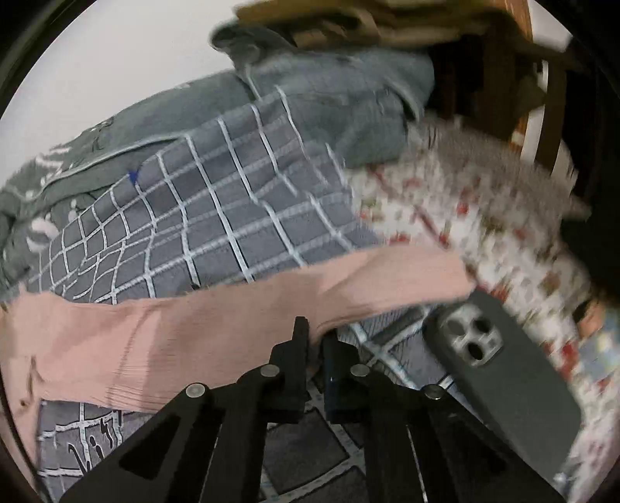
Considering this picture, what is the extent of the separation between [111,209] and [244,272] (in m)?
0.228

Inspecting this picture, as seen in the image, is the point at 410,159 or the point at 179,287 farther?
the point at 410,159

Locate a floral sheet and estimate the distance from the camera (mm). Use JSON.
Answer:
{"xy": [484, 232], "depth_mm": 195}

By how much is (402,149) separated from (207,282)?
31.9 centimetres

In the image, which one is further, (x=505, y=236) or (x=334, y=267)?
(x=505, y=236)

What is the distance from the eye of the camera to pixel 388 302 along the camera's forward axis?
12.5 centimetres

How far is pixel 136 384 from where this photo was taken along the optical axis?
4.01 inches

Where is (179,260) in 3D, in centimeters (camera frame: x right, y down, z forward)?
(-12.1, -0.3, 19.1)

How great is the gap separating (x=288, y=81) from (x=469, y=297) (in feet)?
1.038

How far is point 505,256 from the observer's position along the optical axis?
16.4cm

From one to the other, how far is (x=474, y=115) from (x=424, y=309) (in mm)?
499

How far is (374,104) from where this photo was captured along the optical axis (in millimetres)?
269

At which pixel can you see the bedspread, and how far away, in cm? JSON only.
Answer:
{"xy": [217, 201], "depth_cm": 25.9}

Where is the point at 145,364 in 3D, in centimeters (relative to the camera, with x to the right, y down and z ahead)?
(-10.7, 6.3, 11.3)

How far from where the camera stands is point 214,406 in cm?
6.4

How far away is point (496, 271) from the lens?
15.8 centimetres

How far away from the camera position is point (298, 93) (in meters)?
0.247

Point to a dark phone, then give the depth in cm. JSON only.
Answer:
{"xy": [504, 372], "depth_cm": 9.5}

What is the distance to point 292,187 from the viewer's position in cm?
25.5

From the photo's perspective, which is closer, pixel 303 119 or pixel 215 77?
pixel 303 119
